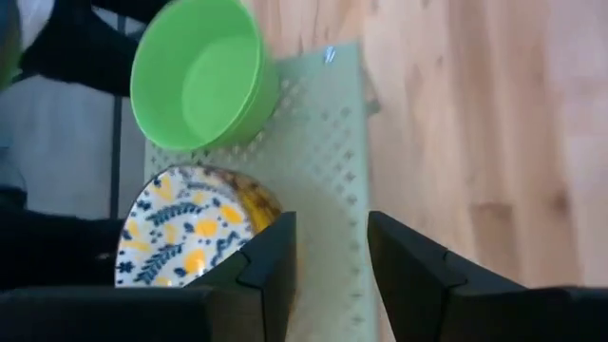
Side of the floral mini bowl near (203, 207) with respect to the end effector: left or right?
left

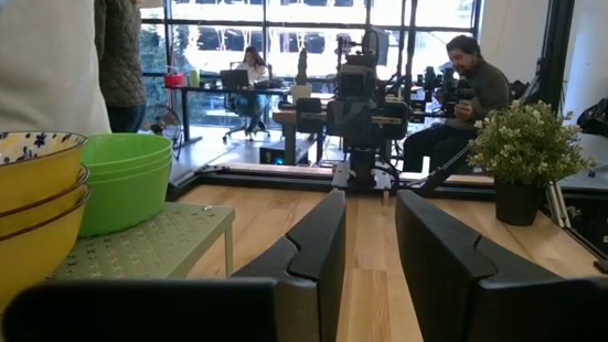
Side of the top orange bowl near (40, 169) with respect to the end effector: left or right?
left

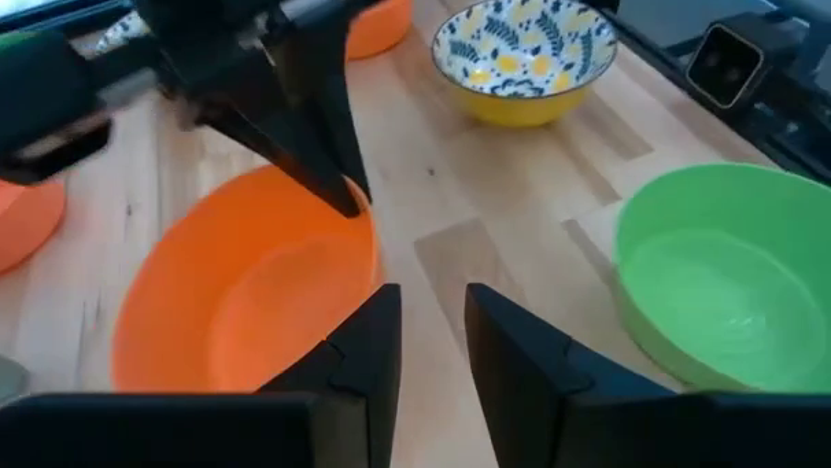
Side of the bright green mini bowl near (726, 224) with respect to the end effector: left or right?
right

